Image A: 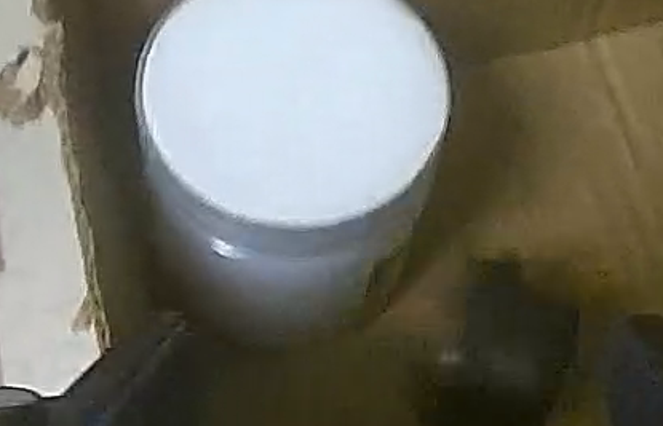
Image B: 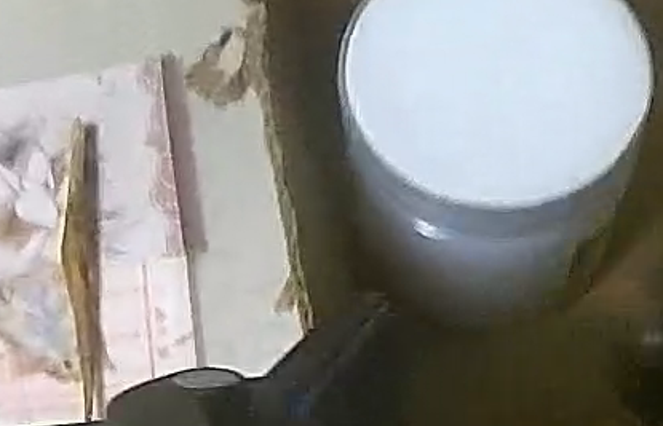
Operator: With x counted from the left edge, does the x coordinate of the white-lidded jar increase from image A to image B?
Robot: Yes
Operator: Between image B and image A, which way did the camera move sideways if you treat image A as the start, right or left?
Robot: Left
